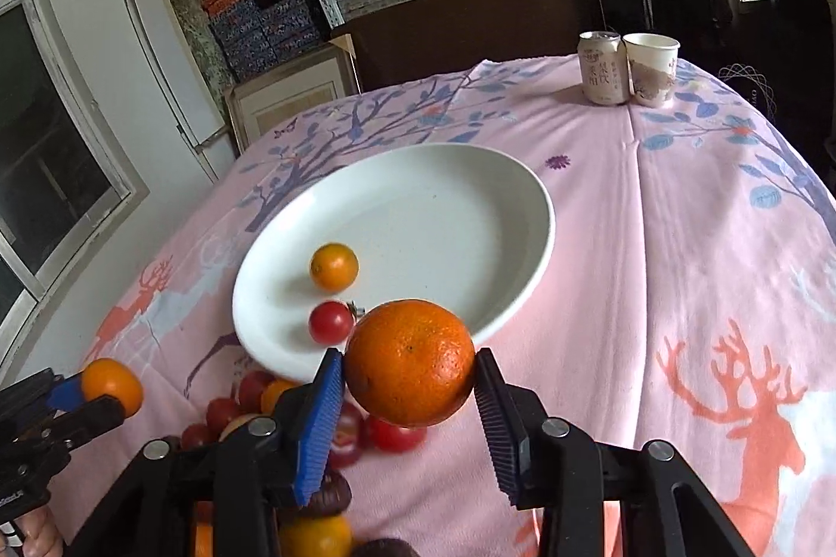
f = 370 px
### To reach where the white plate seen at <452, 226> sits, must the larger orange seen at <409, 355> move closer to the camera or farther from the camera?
farther

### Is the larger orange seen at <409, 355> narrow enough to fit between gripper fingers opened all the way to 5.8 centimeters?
Yes

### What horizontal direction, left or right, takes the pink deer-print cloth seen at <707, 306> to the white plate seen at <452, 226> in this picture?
left

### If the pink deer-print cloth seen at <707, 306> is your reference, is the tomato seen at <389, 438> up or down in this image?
down

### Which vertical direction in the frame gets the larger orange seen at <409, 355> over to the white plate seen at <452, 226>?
up

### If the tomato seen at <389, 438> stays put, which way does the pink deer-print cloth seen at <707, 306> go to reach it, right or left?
left

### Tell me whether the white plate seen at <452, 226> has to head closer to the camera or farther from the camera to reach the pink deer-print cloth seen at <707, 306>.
closer

